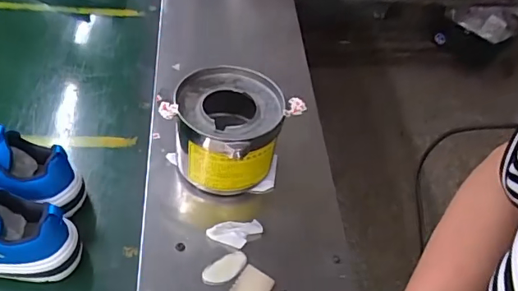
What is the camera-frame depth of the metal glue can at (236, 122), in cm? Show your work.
Edge pixels: (229, 66), (229, 195)
Real span parallel to the image plane ≈ 17.5 cm
Apparent span = 195 − 66 = 129 px
Focal length ≈ 470 px
Distance = focal length × real span / apparent span = 470 × 17.5 / 129 = 63.8 cm
